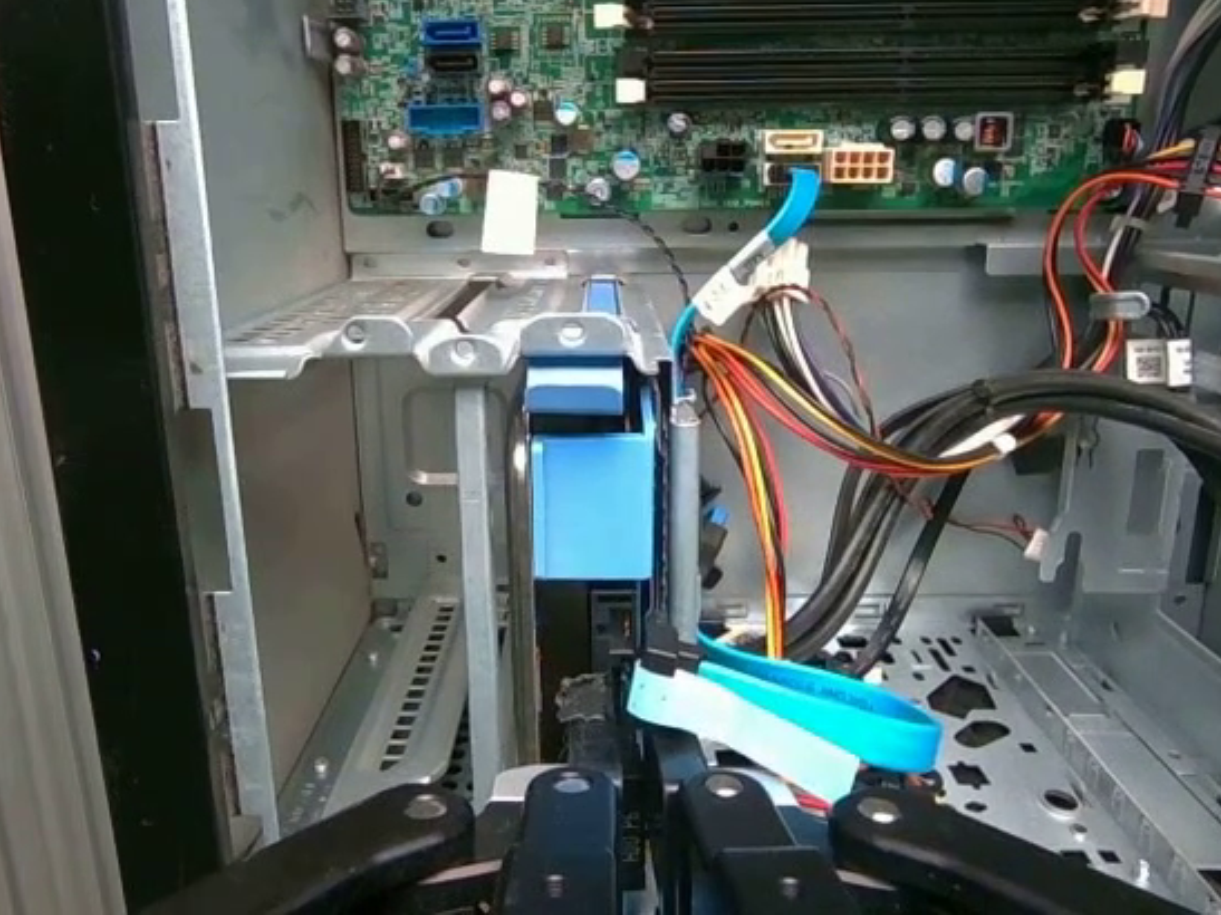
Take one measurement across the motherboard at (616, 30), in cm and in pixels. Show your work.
Physical size ~ 23.8 cm
Edge pixels: (331, 30), (1146, 30)
Size in the image = 1146 - 331 = 815 px
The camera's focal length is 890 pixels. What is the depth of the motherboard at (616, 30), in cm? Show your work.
Depth = focal length * physical size / size in the image = 890 * 23.8 / 815 = 26.0 cm
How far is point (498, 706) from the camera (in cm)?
16.8
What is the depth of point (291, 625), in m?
0.23
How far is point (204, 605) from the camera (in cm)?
14.8
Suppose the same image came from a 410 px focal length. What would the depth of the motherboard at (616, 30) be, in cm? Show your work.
Depth = focal length * physical size / size in the image = 410 * 23.8 / 815 = 12.0 cm
